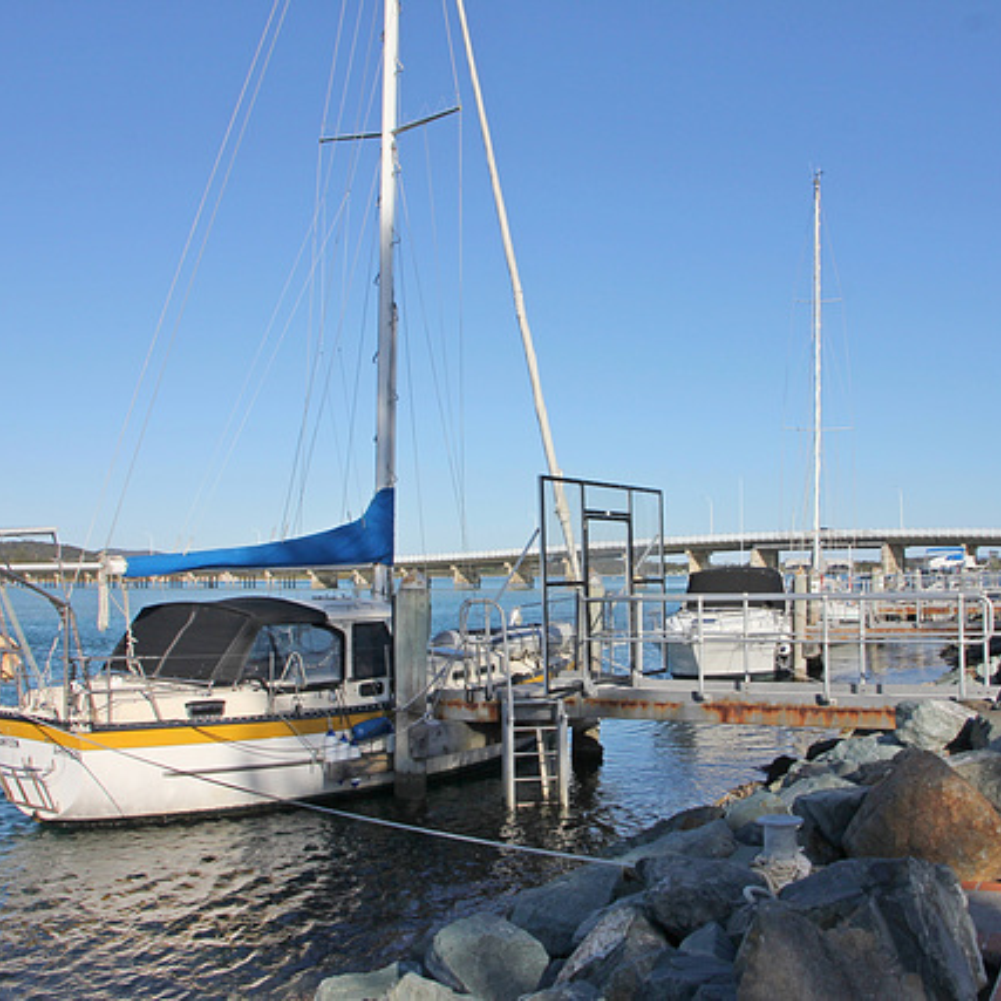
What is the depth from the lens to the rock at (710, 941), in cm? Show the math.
Opposite edges: (680, 942), (736, 951)
Physical size across the view ≈ 30.3 cm
Apparent size = √((736 − 680)² + (951 − 942)²) = 57 px
Focal length ≈ 1130 px
Depth = focal length × physical size ÷ apparent size = 1130 × 30.3 ÷ 57 = 600.7 cm
